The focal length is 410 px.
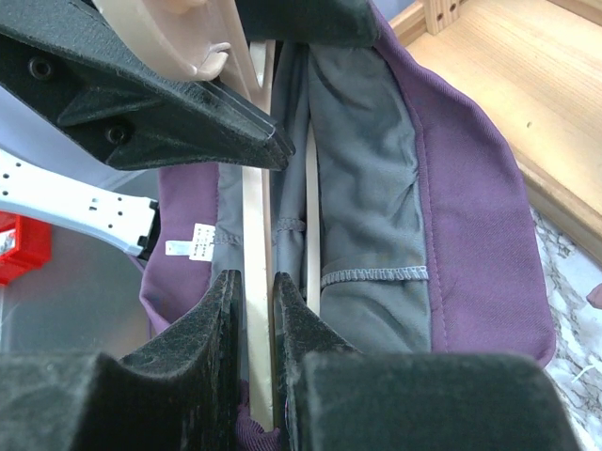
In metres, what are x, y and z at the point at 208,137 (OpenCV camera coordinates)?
(-0.026, -0.025, 0.114)

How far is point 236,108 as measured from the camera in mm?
100

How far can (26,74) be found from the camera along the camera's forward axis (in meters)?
0.114

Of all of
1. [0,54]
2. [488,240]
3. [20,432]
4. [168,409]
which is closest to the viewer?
[20,432]

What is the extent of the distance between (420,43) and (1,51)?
0.618 meters

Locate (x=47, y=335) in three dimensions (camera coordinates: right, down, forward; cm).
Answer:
(-44.0, 19.2, 67.3)

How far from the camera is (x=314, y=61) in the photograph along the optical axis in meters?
0.198

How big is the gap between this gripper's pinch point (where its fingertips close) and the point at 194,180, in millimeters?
93

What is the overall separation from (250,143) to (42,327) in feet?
2.496

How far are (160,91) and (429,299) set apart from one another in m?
0.136

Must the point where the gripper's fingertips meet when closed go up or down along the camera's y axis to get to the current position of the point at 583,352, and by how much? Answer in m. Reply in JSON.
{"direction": "down", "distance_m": 0.102}

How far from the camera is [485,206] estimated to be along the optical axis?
0.596ft

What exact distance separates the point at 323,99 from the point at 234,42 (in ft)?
0.319

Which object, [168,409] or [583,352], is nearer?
[168,409]

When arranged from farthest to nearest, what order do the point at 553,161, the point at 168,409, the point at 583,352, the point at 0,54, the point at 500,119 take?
the point at 500,119 > the point at 553,161 > the point at 583,352 > the point at 0,54 > the point at 168,409

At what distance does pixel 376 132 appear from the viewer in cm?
19.4

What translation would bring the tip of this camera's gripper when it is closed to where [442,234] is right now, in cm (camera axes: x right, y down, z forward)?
(7.8, -1.6, 3.6)

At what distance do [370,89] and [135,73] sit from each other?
123 millimetres

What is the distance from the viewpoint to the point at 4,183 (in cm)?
40.9

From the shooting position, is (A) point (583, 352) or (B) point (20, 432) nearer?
(B) point (20, 432)

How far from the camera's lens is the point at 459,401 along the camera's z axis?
0.032 metres

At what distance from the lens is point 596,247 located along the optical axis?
0.411 meters

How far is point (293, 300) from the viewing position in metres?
0.110

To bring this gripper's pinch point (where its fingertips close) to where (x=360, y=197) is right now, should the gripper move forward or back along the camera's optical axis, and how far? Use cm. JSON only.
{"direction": "forward", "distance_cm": 4.9}

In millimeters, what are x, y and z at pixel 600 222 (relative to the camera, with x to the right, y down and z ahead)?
(280, -3, 396)

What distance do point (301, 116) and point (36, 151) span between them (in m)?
0.639

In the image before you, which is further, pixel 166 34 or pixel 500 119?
pixel 500 119
